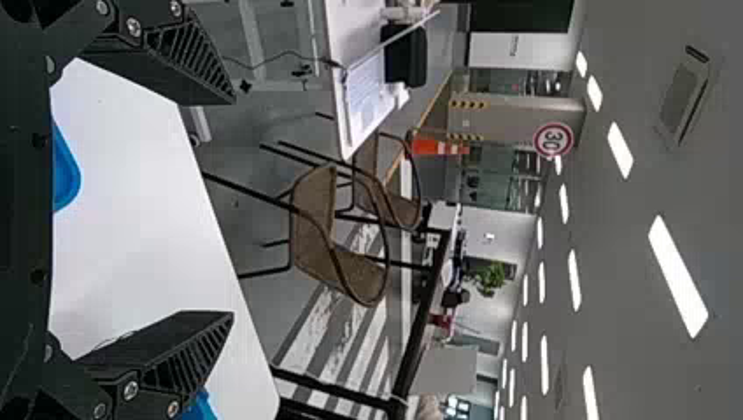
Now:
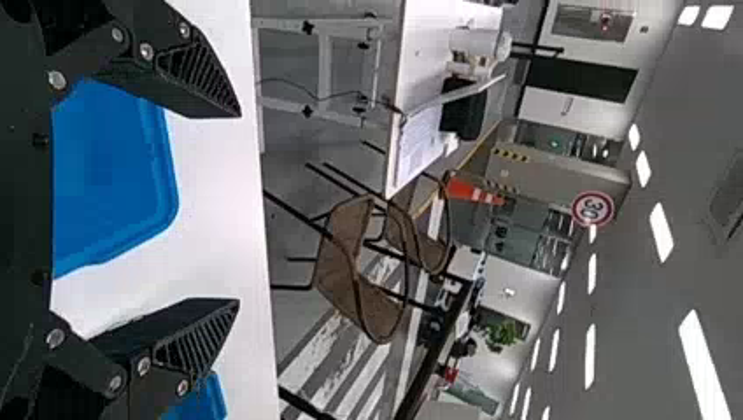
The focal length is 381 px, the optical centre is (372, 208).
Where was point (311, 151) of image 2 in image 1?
[263, 131]
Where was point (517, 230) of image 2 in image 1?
[488, 176]
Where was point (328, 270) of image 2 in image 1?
[304, 246]
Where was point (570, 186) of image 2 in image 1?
[529, 123]
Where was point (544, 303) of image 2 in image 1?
[525, 241]
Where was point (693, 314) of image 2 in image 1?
[659, 219]
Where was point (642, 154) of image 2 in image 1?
[591, 79]
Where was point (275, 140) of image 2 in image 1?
[223, 126]
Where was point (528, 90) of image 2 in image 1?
[474, 36]
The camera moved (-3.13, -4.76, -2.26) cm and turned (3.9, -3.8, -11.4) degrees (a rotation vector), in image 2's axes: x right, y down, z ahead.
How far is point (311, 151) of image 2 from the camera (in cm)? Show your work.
Same point in image 1: (263, 131)
Lens distortion: small
Without the rotation = (263, 131) rotated by (-3.9, 3.8, 11.4) degrees = (305, 142)
Parallax in y = 142 - 151 = -9 px, too small to triangulate
Depth by eye: about 205.0 cm
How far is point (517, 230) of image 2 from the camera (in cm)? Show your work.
Same point in image 1: (488, 176)
Lens distortion: small
Without the rotation = (488, 176) rotated by (-3.9, 3.8, 11.4) degrees = (517, 228)
Parallax in y = 228 - 230 = -2 px, too small to triangulate
Depth by eye: about 982.4 cm
